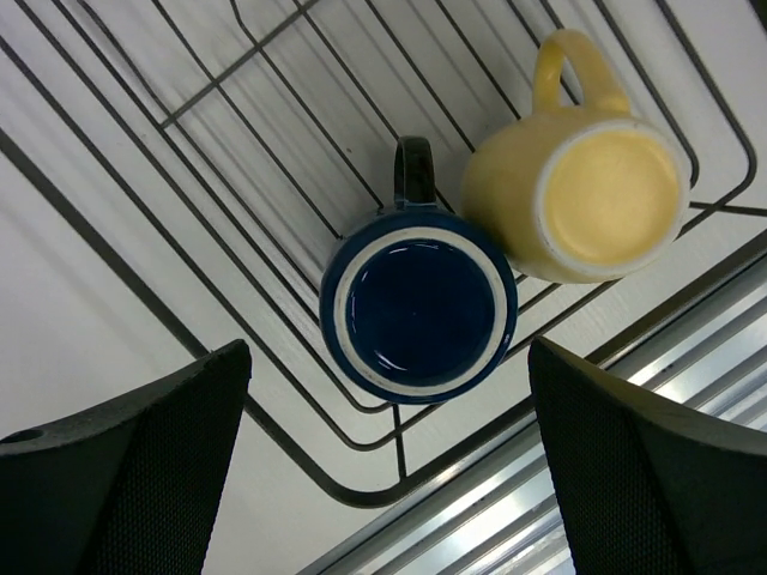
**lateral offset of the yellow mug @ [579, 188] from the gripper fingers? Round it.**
right by 7 centimeters

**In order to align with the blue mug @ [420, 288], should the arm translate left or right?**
right

